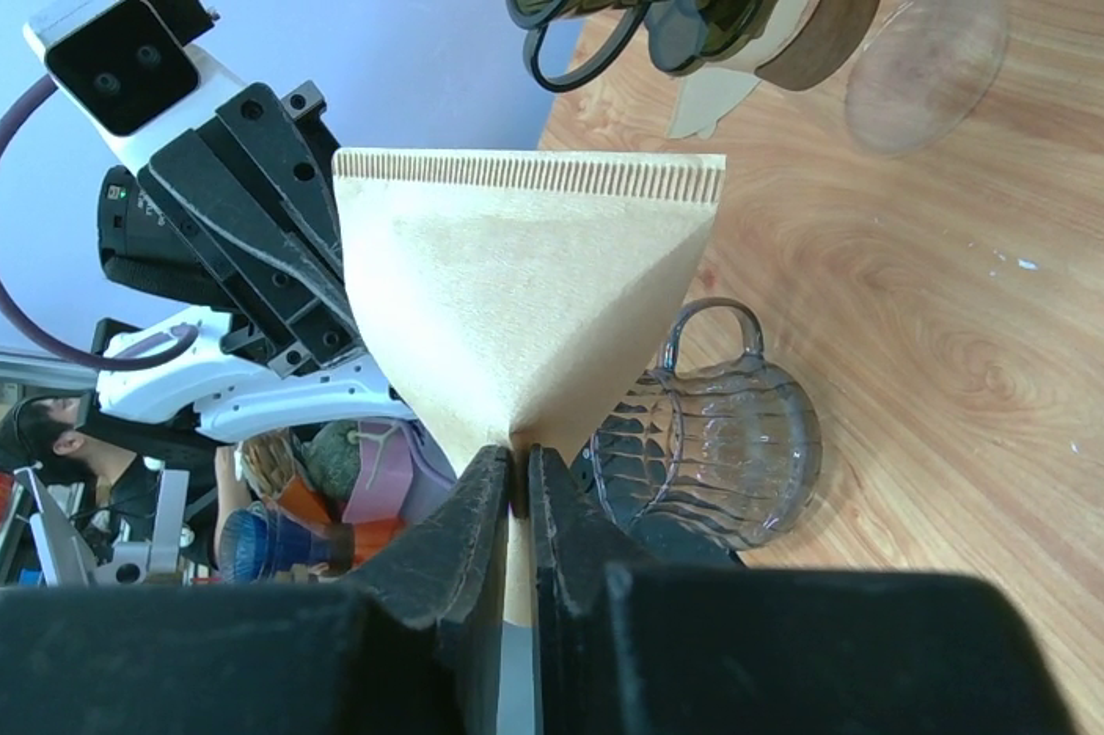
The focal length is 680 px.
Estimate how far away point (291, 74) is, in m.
0.670
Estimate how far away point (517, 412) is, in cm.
14.0
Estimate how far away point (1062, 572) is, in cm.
25.8
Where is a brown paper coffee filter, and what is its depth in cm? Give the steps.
Position in the image: (523, 252)
Edge pixels: (525, 450), (530, 152)
Size in pixels = √((530 − 525)² + (450 − 152)²) = 298 px
Actual size ≈ 6.8 cm
Distance = focal length × actual size / size in pixels = 680 × 6.8 / 298 = 15.5 cm
